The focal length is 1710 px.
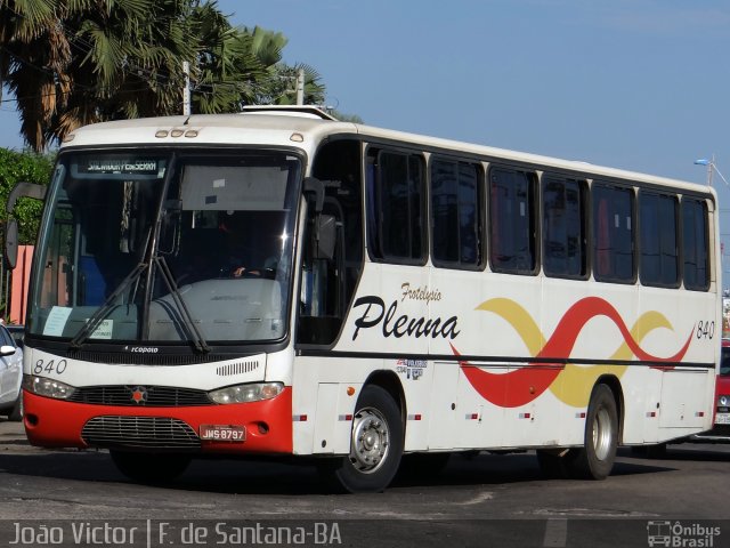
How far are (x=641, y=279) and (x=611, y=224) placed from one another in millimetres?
863

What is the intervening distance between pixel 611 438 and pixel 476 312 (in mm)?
3247

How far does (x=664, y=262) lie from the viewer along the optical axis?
64.7ft

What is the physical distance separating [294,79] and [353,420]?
29669 mm

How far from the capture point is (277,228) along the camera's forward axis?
45.3ft

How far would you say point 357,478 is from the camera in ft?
47.7

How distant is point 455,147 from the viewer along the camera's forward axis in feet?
53.0

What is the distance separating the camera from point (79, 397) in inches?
551

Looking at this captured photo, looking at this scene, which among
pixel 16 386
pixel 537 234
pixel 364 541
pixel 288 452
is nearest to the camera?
pixel 364 541

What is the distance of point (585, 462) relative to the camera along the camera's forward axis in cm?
1825

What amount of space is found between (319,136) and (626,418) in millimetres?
6368

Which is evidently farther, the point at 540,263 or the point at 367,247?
the point at 540,263

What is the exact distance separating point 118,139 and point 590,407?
20.8ft

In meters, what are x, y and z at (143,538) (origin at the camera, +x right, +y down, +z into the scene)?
(-1.36, 1.62, 10.48)

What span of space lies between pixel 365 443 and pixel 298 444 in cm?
107

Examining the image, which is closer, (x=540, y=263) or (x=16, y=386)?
(x=540, y=263)

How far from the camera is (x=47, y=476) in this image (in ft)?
50.0

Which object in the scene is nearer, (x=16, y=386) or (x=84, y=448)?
(x=84, y=448)

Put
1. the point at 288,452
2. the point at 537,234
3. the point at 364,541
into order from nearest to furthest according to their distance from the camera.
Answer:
the point at 364,541, the point at 288,452, the point at 537,234

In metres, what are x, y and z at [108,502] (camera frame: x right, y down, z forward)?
(-1.88, 1.68, 12.55)

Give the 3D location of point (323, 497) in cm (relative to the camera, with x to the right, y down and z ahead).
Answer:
(-35, 186, 1423)

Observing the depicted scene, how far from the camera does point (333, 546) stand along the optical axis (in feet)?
34.8

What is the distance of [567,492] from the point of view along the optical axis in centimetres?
1630
